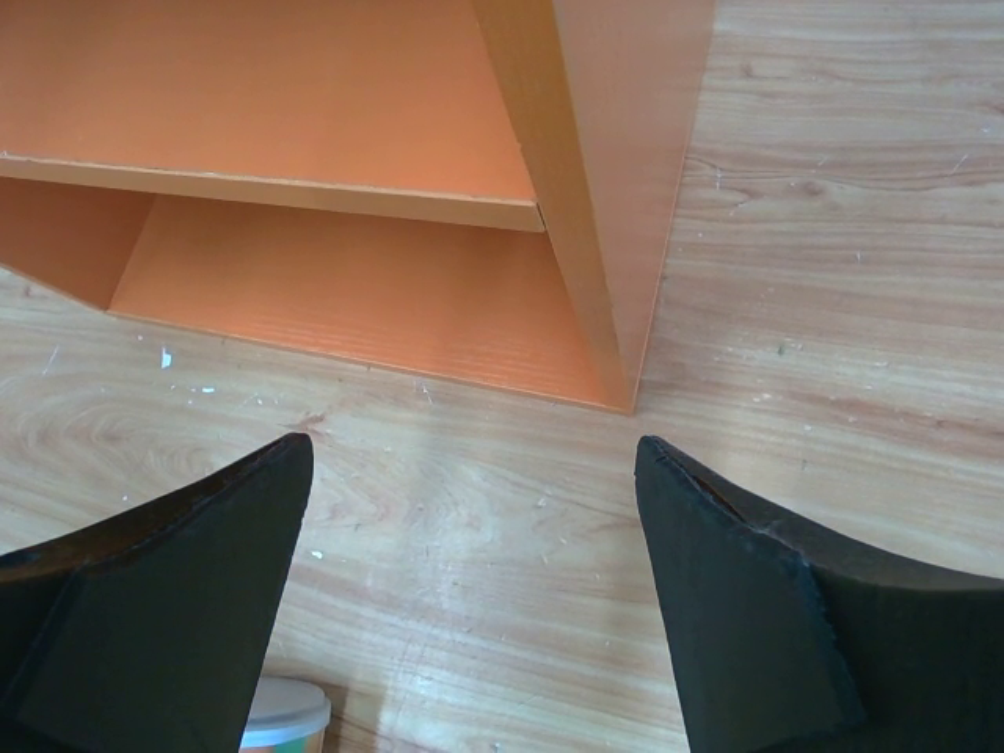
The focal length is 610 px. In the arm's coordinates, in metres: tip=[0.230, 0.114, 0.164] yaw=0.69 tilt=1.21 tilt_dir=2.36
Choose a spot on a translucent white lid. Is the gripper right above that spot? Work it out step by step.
Translucent white lid: at (291, 709)
Where the gripper would land: (562, 516)
Error right in the image ~ -0.112 m
Error up in the image ~ -0.082 m
Image right, in the arm's axes = (cos(yaw), sin(yaw)) = (cos(0.69), sin(0.69)) = (0.771, 0.637)
Image up, in the arm's axes = (-sin(yaw), cos(yaw)) = (-0.637, 0.771)
Move = error right * image right + error up * image up = -0.112 * (0.771, 0.637) + (-0.082) * (-0.637, 0.771) = (-0.034, -0.135) m
New position = tip + move = (0.230, 0.114) + (-0.034, -0.135) = (0.196, -0.021) m
Distance to move = sqrt((-0.034)**2 + (-0.135)**2) = 0.139 m
Lined up (within 0.02 m)? 0.139 >= 0.02, so no
